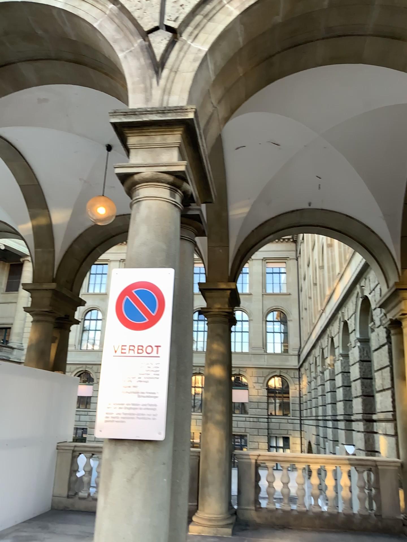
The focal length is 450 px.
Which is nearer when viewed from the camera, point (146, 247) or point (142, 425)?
point (142, 425)

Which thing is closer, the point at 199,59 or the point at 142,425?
the point at 142,425

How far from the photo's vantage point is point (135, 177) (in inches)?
121

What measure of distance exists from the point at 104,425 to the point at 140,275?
2.97ft

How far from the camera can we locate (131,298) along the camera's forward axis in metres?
2.76

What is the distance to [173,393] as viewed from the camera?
3258 millimetres

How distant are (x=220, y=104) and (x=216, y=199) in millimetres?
883

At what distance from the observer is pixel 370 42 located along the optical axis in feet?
13.5

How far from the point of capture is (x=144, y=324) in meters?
2.72

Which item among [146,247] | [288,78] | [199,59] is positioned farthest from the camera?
[288,78]

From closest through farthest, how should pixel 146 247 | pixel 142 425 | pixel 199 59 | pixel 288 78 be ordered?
pixel 142 425 < pixel 146 247 < pixel 199 59 < pixel 288 78

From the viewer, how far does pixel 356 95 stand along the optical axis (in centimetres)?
472

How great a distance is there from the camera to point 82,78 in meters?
4.65

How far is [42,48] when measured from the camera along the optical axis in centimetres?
433

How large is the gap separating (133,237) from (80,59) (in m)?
2.34

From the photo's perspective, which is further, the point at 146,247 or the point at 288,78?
the point at 288,78

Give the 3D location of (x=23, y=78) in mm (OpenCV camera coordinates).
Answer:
(-1869, -1950, 4703)

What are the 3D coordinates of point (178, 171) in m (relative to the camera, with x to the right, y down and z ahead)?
(-0.17, -0.64, 3.09)

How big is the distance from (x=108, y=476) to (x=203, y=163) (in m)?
2.56

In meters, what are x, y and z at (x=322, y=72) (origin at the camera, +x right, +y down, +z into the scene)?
(1.19, -1.92, 4.49)

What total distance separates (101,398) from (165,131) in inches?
72.8

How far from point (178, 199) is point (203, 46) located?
126cm

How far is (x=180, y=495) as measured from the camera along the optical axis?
323cm
